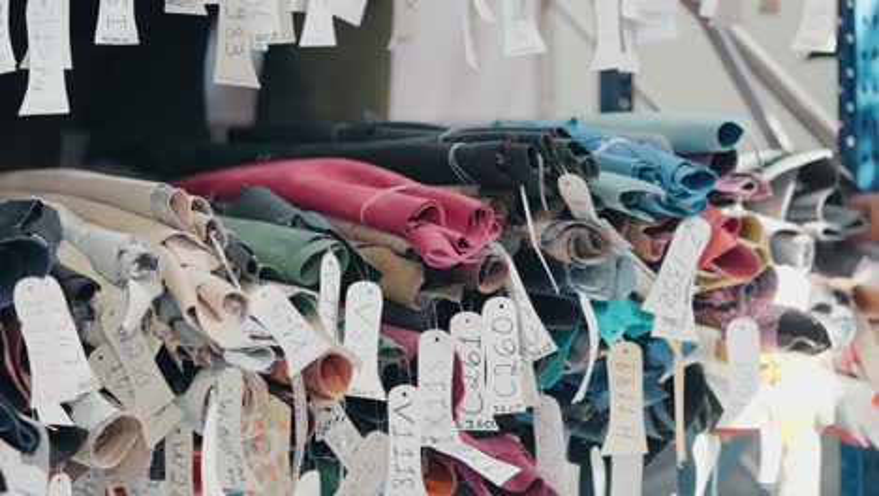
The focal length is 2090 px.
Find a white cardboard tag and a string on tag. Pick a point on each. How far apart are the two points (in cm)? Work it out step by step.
White cardboard tag: at (51, 342), depth ≈ 200.0 cm
String on tag: at (534, 239), depth ≈ 235.0 cm
Offset across the image ≈ 48.8 cm
Depth offset = 235.0 - 200.0 = 35.0 cm
Total distance = √(offset across the image² + depth offset²) = √(48.8² + 35.0²) = 60.1 cm
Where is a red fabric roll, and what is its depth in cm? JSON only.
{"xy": [369, 203], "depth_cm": 235.5}
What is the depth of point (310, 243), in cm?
225.4
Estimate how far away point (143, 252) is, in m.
2.087
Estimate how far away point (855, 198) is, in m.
2.706
